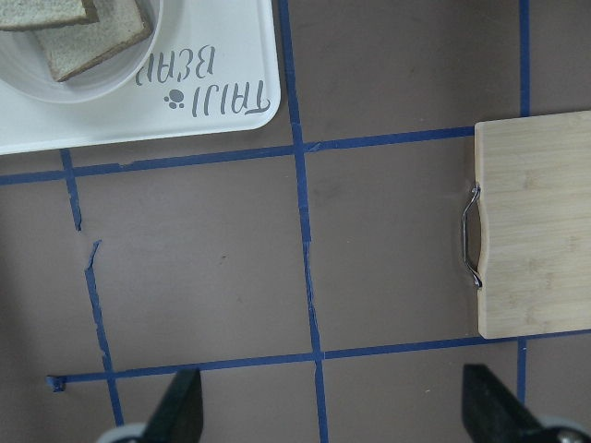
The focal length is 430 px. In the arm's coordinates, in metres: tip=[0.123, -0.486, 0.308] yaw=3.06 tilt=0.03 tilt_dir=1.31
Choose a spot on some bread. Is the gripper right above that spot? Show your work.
Bread: pixel (19, 14)
Going straight down, the gripper lands at: (310, 233)
Gap right in the image ≈ -0.264 m
Gap up in the image ≈ 0.216 m
Image right, in the arm's axes = (cos(yaw), sin(yaw)) = (cos(3.06), sin(3.06)) = (-0.997, 0.082)
Image up, in the arm's axes = (-sin(yaw), cos(yaw)) = (-0.082, -0.997)
Move = gap right · image right + gap up · image up = -0.264 · (-0.997, 0.082) + 0.216 · (-0.082, -0.997) = (0.245, -0.237) m
Target = tip + move = (0.123, -0.486) + (0.245, -0.237) = (0.368, -0.723) m
Distance to move = √(0.245² + (-0.237)²) = 0.341 m
Lined up (within 0.02 m)? 0.341 ≥ 0.02, so no
